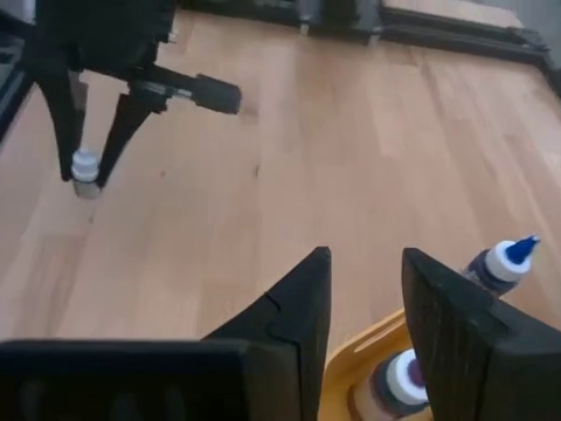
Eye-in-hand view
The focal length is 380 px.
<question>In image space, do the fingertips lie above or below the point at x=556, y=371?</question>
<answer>Above</answer>
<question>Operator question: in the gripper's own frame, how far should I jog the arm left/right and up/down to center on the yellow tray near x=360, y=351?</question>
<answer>1.0 centimetres to the right / 12.0 centimetres down</answer>
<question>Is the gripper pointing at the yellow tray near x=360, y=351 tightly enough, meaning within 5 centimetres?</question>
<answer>No</answer>
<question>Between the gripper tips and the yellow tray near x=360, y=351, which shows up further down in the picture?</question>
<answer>The yellow tray near x=360, y=351</answer>
